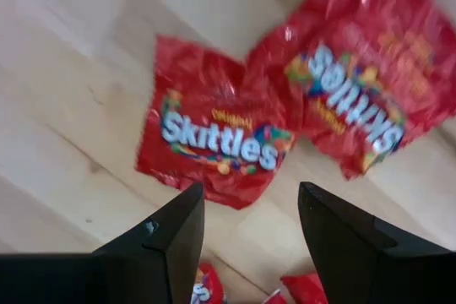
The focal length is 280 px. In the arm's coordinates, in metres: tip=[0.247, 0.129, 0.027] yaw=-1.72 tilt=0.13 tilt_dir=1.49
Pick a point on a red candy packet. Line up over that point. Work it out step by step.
Red candy packet: at (216, 148)
Going straight down, the gripper lands at: (261, 174)
Error right in the image ≈ -0.021 m
Error up in the image ≈ 0.012 m
Image right, in the arm's axes = (cos(yaw), sin(yaw)) = (cos(-1.72), sin(-1.72)) = (-0.149, -0.989)
Image up, in the arm's axes = (-sin(yaw), cos(yaw)) = (0.989, -0.149)
Move = error right × image right + error up × image up = -0.021 × (-0.149, -0.989) + 0.012 × (0.989, -0.149) = (0.015, 0.019) m
New position = tip + move = (0.247, 0.129) + (0.015, 0.019) = (0.262, 0.148) m
Distance to move = √(0.015² + 0.019²) = 0.024 m
Lined up before moving (within 0.02 m)? 0.024 ≥ 0.02, so no
